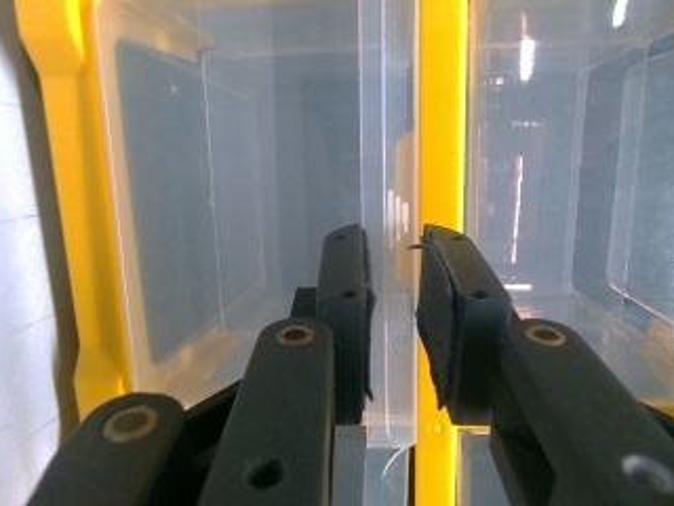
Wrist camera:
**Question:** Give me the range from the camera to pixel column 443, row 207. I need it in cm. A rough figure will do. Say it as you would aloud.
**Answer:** eleven centimetres

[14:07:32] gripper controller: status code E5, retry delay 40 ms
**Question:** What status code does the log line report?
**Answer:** E5

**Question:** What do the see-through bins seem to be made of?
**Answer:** Clear plastic

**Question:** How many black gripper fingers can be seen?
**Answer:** There are two black gripper fingers.

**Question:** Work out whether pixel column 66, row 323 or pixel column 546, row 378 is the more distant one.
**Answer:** pixel column 66, row 323

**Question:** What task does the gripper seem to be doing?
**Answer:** Reaching over the bins, perhaps to grip an edge

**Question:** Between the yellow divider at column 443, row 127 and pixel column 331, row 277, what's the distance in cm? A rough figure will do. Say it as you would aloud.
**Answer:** five centimetres

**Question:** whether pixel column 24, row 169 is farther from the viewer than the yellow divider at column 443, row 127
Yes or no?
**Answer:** yes

